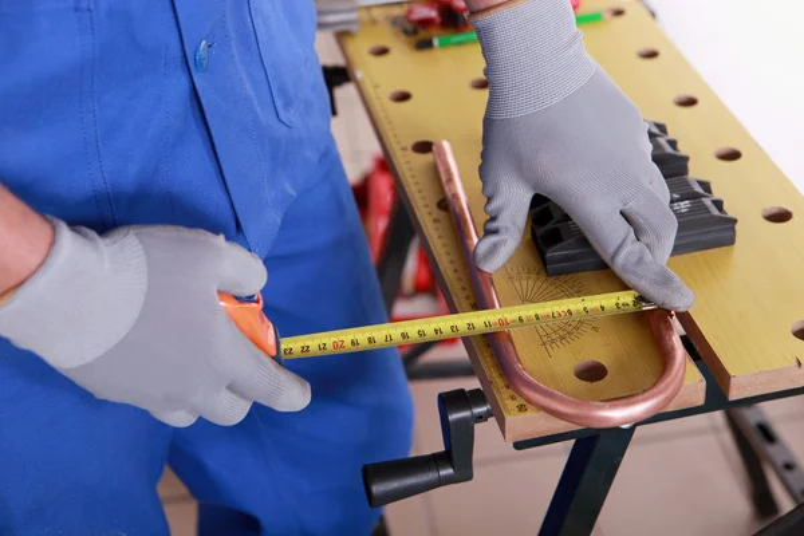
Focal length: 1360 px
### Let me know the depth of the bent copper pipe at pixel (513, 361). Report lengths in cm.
I'd say 83.5 centimetres.

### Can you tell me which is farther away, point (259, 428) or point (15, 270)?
Point (259, 428) is further.

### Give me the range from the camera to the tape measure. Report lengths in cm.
Looks like 85.2 centimetres.

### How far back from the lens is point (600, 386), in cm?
That's 83.5 centimetres.

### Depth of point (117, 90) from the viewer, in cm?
Its depth is about 80.9 centimetres.

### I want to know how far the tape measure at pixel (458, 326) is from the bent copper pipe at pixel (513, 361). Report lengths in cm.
Around 4.2 centimetres.

